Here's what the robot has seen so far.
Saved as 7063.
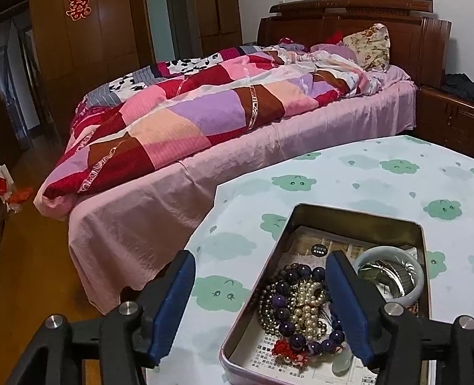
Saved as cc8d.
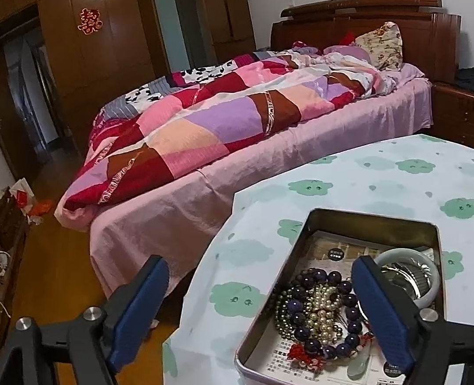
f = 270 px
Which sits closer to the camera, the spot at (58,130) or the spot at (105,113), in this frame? The spot at (105,113).
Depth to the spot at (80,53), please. ~2405mm.
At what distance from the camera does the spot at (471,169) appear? ~334mm.
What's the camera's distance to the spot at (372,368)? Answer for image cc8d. ~168mm.
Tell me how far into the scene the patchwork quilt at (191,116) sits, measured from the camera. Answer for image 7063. ~901mm.
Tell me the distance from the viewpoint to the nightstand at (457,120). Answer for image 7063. ~1163mm.
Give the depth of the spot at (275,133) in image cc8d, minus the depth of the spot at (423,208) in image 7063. 678mm.
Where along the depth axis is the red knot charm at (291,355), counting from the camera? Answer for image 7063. ~183mm.
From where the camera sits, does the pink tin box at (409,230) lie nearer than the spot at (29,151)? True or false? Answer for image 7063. True.
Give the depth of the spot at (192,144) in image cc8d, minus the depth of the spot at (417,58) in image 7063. -453mm.
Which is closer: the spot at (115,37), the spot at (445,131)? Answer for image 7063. The spot at (445,131).
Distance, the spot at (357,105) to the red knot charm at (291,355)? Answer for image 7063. ~1258mm.
